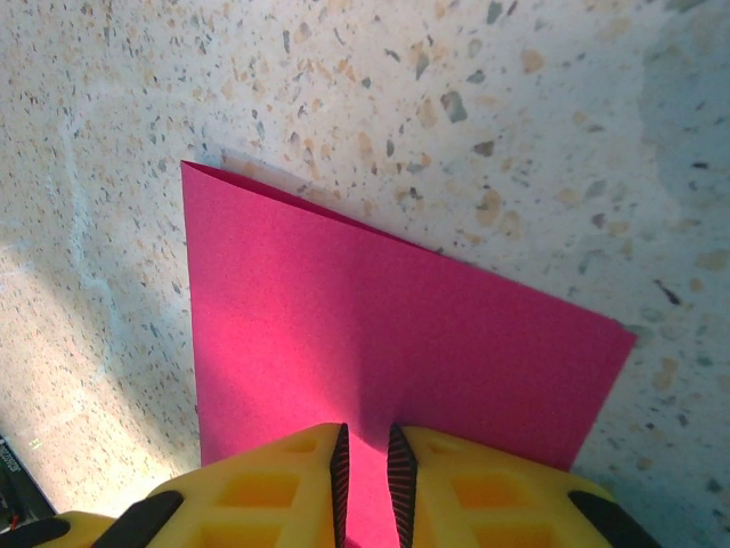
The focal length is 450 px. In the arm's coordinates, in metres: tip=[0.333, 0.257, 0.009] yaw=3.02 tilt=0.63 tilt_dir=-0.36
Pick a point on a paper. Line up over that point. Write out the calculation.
Paper: at (327, 319)
Going straight down, the gripper lands at: (379, 439)
Gap right in the picture ≈ -0.011 m
Gap up in the picture ≈ 0.025 m
Picture right, in the arm's axes = (cos(yaw), sin(yaw)) = (cos(3.02), sin(3.02)) = (-0.993, 0.121)
Picture up, in the arm's axes = (-sin(yaw), cos(yaw)) = (-0.121, -0.993)
Move = gap right * picture right + gap up * picture up = -0.011 * (-0.993, 0.121) + 0.025 * (-0.121, -0.993) = (0.008, -0.026) m
New position = tip + move = (0.333, 0.257) + (0.008, -0.026) = (0.341, 0.231) m
Distance to move = sqrt(0.008^2 + (-0.026)^2) = 0.027 m
Lined up before the move (within 0.02 m)? 0.027 >= 0.02, so no
